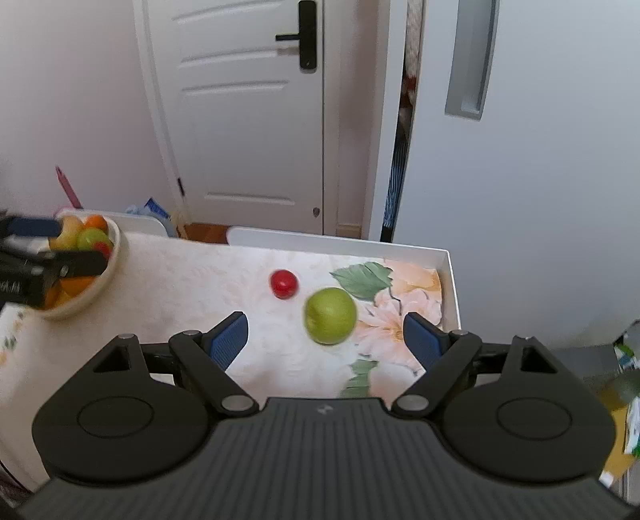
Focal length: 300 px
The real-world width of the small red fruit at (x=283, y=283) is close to 3.0 centimeters.
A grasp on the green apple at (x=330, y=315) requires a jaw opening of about 4.7 centimeters.
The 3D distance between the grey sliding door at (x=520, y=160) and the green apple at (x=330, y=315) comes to 26.1 centimeters.
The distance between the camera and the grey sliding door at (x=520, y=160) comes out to 26.5 centimeters.
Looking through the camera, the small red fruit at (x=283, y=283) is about 29.4 centimeters away.
